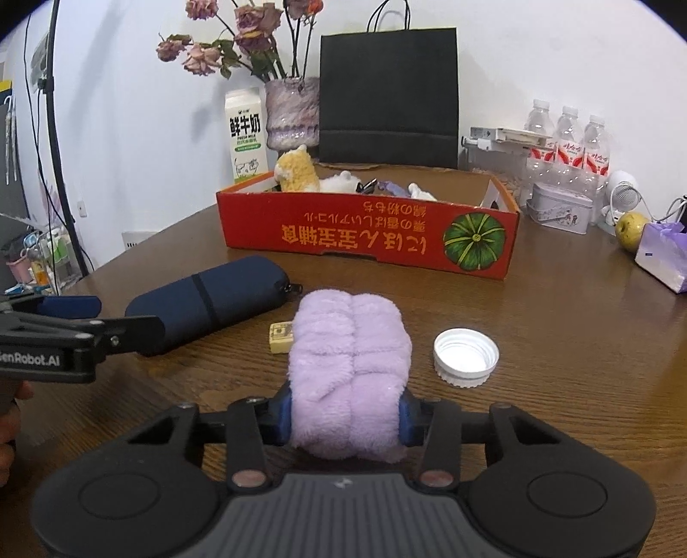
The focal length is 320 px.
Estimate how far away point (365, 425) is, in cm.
10.9
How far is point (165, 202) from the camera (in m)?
0.893
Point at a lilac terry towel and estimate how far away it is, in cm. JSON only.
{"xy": [349, 357], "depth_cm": 12.7}
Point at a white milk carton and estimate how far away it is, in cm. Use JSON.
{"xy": [241, 105], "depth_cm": 49.2}
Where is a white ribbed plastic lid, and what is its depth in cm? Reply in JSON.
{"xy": [466, 355], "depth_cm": 17.8}
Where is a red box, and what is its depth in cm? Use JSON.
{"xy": [463, 233], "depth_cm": 27.2}
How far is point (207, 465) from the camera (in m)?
0.137
